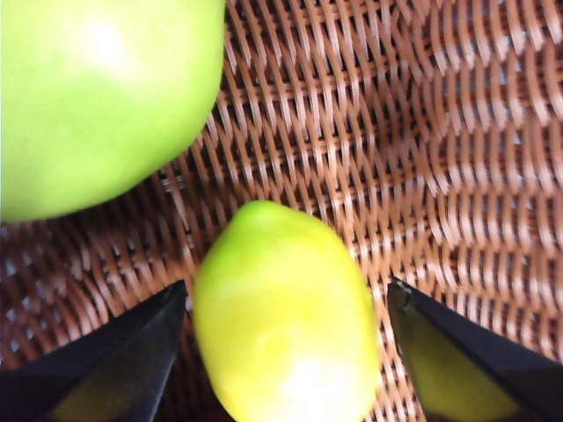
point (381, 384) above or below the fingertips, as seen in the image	below
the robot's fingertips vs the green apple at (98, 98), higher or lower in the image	lower
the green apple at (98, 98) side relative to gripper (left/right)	left
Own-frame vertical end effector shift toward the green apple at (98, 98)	up
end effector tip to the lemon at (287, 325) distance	2.4 centimetres
